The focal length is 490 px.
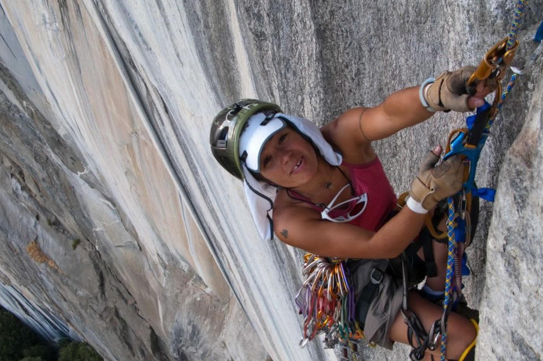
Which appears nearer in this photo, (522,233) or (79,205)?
(522,233)

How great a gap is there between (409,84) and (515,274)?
857 mm

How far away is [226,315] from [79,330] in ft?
13.5

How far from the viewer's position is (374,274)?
178 centimetres

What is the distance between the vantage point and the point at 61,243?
23.6ft

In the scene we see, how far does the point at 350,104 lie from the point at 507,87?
908 mm

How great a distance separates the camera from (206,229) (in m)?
4.13

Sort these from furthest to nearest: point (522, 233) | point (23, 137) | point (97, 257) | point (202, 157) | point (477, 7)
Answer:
point (97, 257)
point (23, 137)
point (202, 157)
point (477, 7)
point (522, 233)

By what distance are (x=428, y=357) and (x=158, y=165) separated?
3049 millimetres

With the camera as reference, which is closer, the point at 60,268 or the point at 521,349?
the point at 521,349

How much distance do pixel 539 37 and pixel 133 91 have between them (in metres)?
2.99

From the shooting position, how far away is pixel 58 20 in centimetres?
387

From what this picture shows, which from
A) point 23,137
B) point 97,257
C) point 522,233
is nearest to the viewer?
point 522,233

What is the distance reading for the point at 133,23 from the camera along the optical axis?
9.79 ft

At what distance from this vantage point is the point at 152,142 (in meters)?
3.95

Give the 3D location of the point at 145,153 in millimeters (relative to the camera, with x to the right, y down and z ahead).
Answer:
(-1068, -233, 4202)

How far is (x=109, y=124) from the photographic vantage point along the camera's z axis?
4272 mm

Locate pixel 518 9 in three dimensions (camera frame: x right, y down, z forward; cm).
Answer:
(55, -38, 109)

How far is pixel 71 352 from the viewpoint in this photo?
10446mm

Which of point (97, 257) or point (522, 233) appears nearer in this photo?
point (522, 233)

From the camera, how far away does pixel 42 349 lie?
11102 millimetres

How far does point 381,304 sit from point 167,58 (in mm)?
1915

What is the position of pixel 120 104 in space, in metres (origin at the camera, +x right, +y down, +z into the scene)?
(-1.22, -0.61, 3.98)
